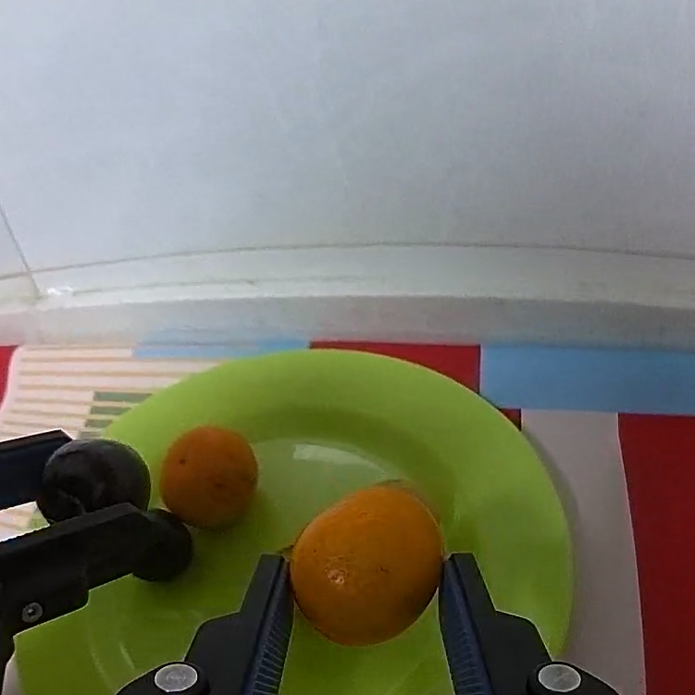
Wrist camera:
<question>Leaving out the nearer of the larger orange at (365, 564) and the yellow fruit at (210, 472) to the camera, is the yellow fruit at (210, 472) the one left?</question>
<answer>yes</answer>
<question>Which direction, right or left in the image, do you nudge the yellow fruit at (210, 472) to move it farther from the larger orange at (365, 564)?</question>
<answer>left</answer>
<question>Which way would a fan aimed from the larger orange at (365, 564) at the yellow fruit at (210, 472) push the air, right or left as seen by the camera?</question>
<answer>left</answer>
